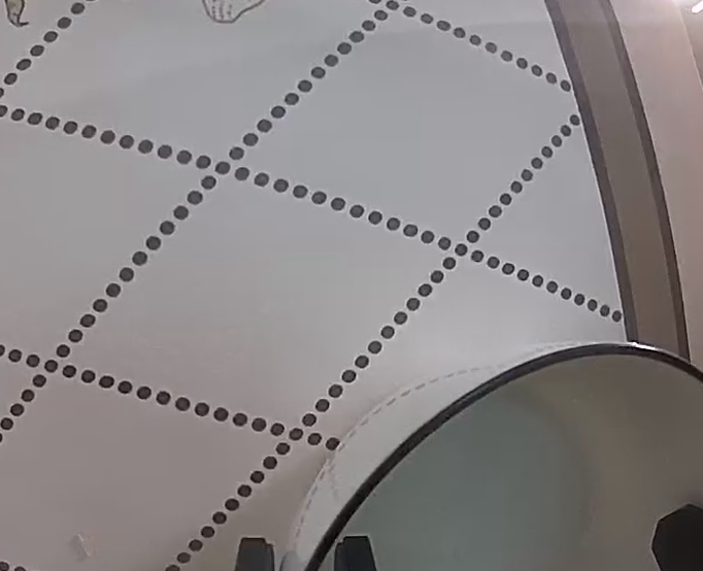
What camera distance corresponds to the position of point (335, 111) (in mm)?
158

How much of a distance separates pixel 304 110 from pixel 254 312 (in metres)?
0.053

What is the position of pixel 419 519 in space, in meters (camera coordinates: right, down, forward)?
(0.019, 0.062, 0.159)

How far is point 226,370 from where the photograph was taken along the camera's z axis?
15.3 cm

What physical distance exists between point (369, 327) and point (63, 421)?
0.268ft

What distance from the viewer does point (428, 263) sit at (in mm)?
165

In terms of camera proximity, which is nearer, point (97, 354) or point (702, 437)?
point (702, 437)

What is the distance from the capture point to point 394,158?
162mm

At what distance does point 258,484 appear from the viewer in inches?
6.11

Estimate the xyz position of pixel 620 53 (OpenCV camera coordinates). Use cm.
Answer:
(8.5, -7.6, 17.8)

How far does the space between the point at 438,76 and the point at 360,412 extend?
0.304ft

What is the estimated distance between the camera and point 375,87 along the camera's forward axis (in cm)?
16.1

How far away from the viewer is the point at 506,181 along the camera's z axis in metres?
0.170

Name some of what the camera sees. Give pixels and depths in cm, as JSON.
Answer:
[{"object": "round table", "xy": [89, 330], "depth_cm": 14.5}, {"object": "white bowl", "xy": [542, 515], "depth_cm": 16.3}]

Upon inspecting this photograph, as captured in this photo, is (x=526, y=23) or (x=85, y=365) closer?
(x=85, y=365)

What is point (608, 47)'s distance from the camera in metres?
0.177

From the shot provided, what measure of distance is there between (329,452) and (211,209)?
0.069m
